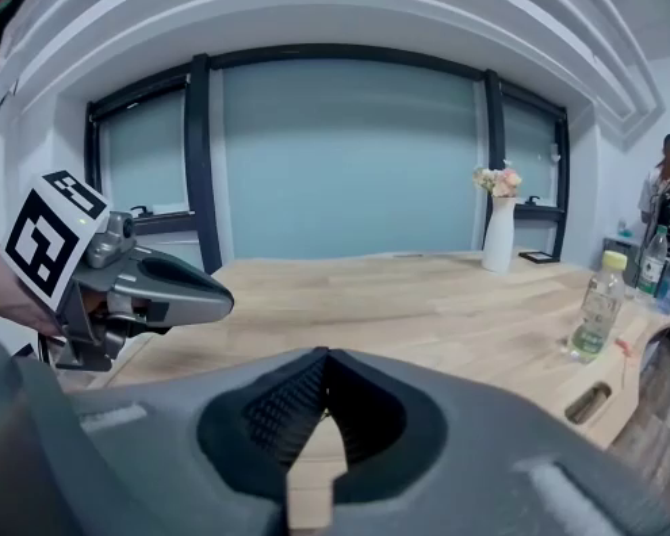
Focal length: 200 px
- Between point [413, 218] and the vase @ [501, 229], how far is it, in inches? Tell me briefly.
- As the crow flies, the vase @ [501, 229] to point [413, 218] is 23.8 in.
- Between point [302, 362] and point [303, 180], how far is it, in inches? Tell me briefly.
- As the crow flies, point [303, 180] to point [302, 362] is 40.7 in.
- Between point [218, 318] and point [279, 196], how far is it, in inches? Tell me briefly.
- As the crow flies, point [279, 196] to point [218, 318] is 37.6 in.
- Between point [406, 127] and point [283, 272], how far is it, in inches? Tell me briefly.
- As the crow flies, point [283, 272] to point [406, 127] is 39.1 in.
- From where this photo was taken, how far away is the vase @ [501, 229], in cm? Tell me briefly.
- In this image, the depth of the vase @ [501, 229] is roughly 53.7 cm.
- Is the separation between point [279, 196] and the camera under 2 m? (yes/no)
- yes
